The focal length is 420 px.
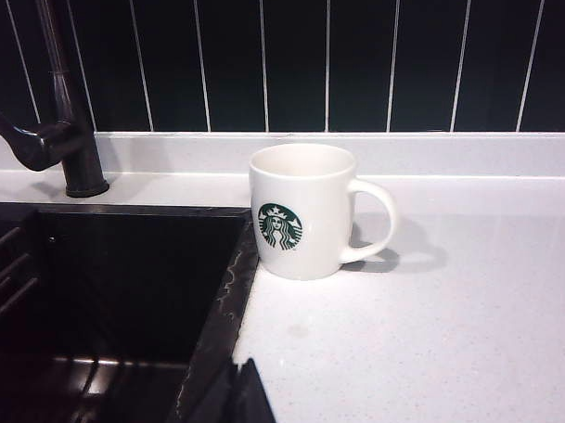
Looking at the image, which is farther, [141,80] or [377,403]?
[141,80]

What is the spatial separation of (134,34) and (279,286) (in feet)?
1.215

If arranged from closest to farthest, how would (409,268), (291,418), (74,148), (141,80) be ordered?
(291,418), (409,268), (74,148), (141,80)

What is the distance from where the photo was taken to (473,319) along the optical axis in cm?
29.4

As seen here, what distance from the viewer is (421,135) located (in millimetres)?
523

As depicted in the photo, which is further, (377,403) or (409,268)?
(409,268)

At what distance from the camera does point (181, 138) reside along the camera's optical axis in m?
0.554

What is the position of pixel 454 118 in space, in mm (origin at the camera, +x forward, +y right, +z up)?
(519, 210, 114)

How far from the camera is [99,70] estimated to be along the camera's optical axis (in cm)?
53.2

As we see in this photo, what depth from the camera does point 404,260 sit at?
1.200 ft

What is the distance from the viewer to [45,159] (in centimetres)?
43.6

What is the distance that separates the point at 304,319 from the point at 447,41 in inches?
14.54

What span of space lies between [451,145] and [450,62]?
0.097m

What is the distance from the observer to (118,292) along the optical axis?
48.5 cm

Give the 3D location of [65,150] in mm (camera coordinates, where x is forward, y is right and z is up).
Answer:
(462, -236, 66)

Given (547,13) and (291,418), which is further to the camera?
(547,13)

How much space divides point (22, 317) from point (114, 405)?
0.138 m

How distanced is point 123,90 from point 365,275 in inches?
15.51

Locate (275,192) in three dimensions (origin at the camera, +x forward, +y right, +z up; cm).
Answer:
(30.9, -0.5, 1.4)

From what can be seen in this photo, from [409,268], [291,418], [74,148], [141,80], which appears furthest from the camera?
[141,80]

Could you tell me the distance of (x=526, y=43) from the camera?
18.69 inches

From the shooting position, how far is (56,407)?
463 mm

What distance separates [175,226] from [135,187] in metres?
0.125
